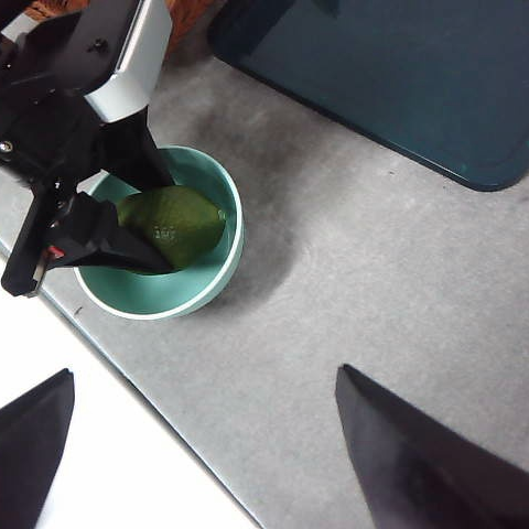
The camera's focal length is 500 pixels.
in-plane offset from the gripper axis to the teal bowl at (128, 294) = Left by 53 millimeters / down by 71 millimeters.
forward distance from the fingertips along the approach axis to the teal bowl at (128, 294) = 205 millimeters.
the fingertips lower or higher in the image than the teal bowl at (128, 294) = Lower.
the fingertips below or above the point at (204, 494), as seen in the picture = Above.
